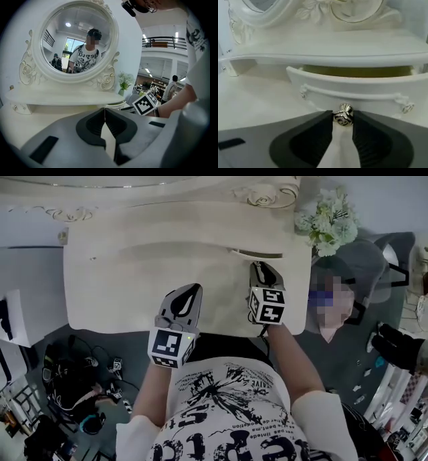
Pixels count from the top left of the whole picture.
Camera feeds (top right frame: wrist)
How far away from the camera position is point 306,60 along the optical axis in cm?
12.6

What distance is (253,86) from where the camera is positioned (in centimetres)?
29.4

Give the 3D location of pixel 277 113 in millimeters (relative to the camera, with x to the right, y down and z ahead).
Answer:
(-84, 56, 192)

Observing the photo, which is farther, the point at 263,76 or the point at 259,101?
the point at 263,76

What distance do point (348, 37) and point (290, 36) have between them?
0.625ft

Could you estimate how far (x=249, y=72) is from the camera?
39.1 cm

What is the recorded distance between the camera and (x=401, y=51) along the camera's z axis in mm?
81

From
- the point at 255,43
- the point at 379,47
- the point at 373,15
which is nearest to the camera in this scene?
the point at 379,47

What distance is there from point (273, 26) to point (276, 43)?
77 millimetres

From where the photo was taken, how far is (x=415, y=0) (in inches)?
3.95

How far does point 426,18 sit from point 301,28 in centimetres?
29.6

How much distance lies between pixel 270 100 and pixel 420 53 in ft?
0.882

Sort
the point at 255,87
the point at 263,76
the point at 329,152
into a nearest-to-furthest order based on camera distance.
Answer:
1. the point at 329,152
2. the point at 255,87
3. the point at 263,76

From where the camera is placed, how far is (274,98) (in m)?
0.229

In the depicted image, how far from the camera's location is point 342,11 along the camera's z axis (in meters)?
0.174

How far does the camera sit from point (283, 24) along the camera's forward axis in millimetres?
261

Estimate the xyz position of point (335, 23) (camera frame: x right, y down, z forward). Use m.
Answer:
(0.026, -0.132, 0.199)

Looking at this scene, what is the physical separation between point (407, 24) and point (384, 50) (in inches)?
5.48

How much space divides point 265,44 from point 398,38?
330mm

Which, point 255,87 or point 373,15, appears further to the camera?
point 255,87

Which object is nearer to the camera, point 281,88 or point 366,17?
point 366,17

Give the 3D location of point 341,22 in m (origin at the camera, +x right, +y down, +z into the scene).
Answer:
(0.037, -0.132, 0.191)

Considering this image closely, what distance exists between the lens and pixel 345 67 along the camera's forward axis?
0.406 feet
